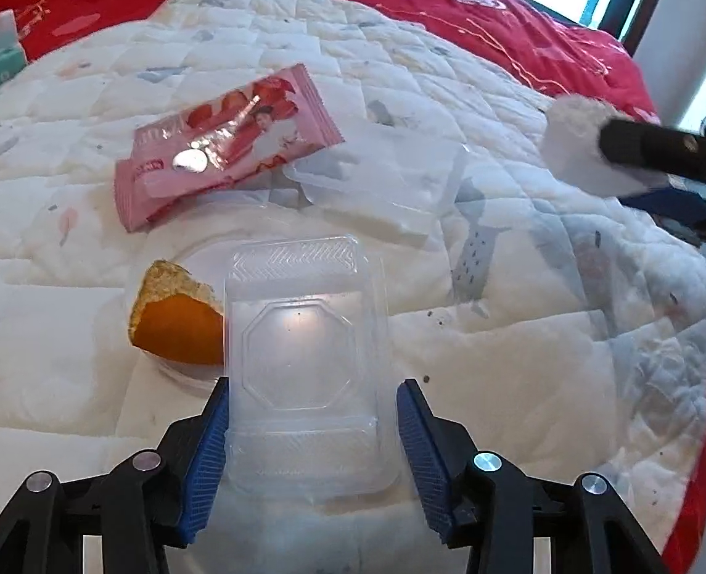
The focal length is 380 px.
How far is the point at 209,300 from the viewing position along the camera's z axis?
14.1 centimetres

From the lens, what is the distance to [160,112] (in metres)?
0.240

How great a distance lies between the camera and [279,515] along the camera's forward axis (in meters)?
0.110

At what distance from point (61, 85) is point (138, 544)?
1.310 feet

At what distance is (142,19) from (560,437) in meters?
0.631

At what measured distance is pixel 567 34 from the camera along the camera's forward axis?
0.747m

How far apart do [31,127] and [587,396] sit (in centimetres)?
42.9

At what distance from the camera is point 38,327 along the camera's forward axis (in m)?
0.127

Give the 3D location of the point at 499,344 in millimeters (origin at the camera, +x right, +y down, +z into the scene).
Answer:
(66, 26, 162)

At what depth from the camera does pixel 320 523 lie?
11.2cm

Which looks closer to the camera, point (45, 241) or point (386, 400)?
point (386, 400)

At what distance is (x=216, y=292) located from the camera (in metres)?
0.164

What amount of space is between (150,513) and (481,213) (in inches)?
7.90

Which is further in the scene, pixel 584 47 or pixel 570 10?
pixel 570 10

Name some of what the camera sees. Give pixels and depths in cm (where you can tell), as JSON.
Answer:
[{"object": "pink snack wrapper", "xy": [229, 139], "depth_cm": 19.1}, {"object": "white quilt", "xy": [7, 361], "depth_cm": 11.1}, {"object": "clear plastic clamshell box", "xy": [303, 349]}, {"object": "orange peel", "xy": [179, 324], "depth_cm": 12.7}]

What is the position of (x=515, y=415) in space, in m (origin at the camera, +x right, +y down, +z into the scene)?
(0.071, 0.054, 0.147)

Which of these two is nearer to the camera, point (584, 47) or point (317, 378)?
point (317, 378)

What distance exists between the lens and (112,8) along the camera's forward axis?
1.402ft
